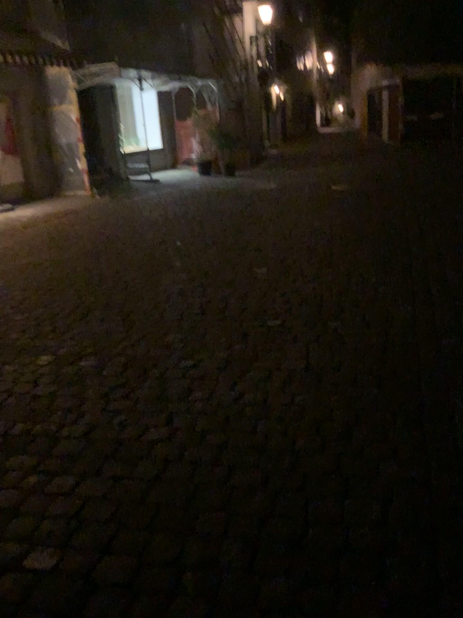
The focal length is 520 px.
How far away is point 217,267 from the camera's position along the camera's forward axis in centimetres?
491

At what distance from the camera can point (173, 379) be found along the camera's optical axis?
9.61 feet

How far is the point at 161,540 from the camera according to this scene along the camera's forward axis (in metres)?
1.82

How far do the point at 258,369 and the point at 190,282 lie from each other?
182 cm

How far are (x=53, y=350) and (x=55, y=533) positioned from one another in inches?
70.3

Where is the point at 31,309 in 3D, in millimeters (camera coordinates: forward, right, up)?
(4391, -1693, -58)

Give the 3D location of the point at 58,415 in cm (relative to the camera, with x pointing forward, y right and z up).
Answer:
(272, -91, -59)

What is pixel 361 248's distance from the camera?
4.94 m

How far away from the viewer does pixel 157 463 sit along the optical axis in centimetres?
223

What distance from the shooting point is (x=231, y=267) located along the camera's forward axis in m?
4.85

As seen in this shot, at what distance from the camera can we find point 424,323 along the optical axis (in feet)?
10.5

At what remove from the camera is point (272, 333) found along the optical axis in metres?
3.36

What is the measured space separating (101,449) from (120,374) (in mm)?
724

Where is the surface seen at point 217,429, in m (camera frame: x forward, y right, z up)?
(2.42, -0.06, -0.60)

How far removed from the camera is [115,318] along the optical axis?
394 centimetres

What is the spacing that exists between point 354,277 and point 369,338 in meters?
1.13

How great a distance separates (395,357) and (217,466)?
4.09 feet
